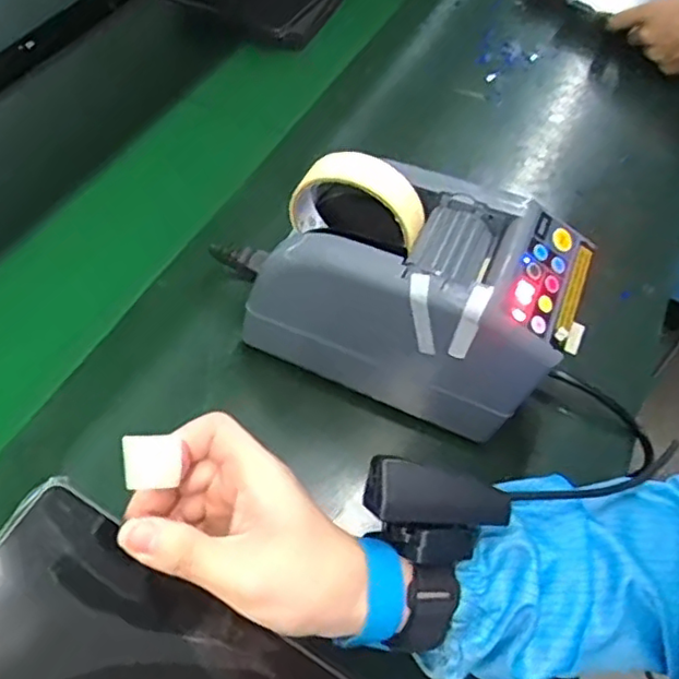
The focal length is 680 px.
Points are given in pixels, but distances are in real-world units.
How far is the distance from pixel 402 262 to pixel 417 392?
0.10 meters

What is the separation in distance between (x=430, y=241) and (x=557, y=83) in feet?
1.52

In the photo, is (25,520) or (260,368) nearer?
(25,520)

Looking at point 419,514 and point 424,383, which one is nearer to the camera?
point 419,514

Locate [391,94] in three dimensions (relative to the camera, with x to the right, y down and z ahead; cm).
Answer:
(5.8, -27.5, 75.8)

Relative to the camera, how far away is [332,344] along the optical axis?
0.47 m

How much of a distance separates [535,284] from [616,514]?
140 mm

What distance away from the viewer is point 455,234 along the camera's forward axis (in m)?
0.43

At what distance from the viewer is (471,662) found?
1.120 feet

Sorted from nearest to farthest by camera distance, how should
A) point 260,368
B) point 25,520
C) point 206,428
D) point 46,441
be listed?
1. point 25,520
2. point 206,428
3. point 46,441
4. point 260,368

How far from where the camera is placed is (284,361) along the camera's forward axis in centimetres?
50.7

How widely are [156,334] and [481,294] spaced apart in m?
0.27

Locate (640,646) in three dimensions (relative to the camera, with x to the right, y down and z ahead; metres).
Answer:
(0.162, 0.165, 0.363)

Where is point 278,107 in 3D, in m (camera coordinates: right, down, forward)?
(-0.064, -0.246, 0.715)

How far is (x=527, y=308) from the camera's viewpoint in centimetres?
39.6

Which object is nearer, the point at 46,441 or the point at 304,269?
the point at 304,269

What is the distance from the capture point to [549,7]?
34.21 inches

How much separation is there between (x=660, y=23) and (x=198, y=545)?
0.76 meters

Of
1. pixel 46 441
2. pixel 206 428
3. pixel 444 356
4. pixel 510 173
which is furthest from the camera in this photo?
pixel 510 173

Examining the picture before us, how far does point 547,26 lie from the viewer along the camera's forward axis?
837mm

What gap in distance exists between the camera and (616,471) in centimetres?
49.9

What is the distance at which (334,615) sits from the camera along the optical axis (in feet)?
1.04

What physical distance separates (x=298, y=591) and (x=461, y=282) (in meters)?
0.20
